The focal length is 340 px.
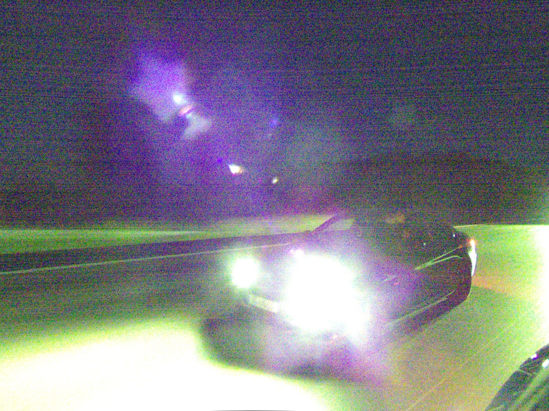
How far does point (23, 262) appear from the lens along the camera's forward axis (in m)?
8.01

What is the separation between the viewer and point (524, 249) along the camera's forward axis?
11770 millimetres

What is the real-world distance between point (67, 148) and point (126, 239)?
17568 mm

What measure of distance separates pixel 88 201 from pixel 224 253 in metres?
19.7

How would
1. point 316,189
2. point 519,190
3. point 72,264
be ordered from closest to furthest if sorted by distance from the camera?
point 72,264 < point 316,189 < point 519,190

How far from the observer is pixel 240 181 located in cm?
3687

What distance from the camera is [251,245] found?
12.1 m

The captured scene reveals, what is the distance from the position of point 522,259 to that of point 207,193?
31440 mm

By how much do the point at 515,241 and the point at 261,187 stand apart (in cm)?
3313

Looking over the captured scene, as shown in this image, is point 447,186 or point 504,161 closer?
point 447,186

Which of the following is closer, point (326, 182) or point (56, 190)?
point (56, 190)

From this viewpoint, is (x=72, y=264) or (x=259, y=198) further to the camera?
(x=259, y=198)

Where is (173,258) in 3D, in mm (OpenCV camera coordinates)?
(-2751, 1382, 9102)

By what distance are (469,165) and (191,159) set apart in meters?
62.0

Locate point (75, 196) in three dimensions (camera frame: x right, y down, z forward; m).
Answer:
(-15.39, -0.68, 25.36)

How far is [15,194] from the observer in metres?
23.7

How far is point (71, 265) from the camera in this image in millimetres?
7717

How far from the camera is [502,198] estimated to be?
73746 mm

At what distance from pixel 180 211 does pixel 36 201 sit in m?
10.2

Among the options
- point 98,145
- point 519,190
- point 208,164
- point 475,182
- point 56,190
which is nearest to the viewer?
point 98,145

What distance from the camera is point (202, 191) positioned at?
38.3m

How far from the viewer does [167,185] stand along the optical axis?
35.3 metres

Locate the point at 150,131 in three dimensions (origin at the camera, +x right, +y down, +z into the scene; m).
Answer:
(-10.28, -5.93, 27.46)
